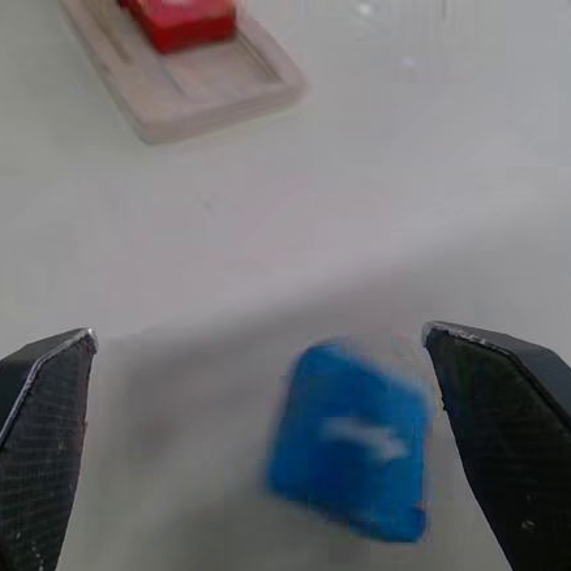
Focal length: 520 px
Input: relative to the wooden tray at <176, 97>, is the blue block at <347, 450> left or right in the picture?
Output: right
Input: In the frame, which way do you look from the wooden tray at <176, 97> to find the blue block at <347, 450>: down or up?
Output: down
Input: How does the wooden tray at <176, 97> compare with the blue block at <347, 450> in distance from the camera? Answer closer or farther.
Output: farther
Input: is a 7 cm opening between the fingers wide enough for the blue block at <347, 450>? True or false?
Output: true
